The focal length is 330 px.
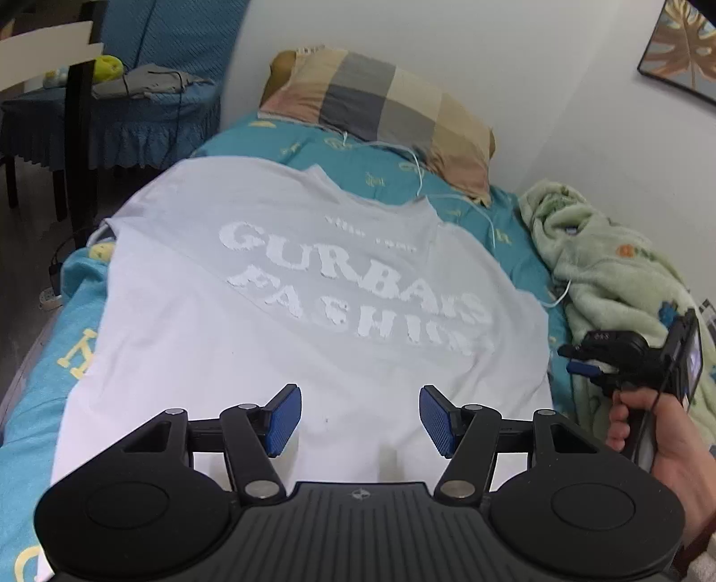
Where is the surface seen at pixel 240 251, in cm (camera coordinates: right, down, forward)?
(-12.7, -6.4, 33.2)

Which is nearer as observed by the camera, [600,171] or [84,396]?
[84,396]

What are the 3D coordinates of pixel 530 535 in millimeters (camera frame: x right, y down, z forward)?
(29, 39, 43)

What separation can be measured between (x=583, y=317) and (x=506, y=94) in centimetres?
101.8

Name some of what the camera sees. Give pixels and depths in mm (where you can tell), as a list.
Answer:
- teal bedsheet (31,403)
- teal bed (72,314)
- green blanket (612,268): 466 mm
- white t-shirt (277,314): 294 mm

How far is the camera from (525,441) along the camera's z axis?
0.291 feet

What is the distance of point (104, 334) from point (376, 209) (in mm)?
422

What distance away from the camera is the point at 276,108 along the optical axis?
77.0 centimetres

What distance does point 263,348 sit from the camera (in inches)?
9.93

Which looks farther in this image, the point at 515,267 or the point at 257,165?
the point at 515,267

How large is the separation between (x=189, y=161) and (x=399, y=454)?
45.4 cm

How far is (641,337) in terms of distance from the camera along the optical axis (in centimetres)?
24.9

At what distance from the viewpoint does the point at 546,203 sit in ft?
2.574

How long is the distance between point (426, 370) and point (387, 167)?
0.568 m

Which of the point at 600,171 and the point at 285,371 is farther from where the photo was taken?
the point at 600,171

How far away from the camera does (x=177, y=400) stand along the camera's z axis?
196mm

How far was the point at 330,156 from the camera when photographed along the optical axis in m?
0.644

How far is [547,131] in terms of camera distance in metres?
1.106
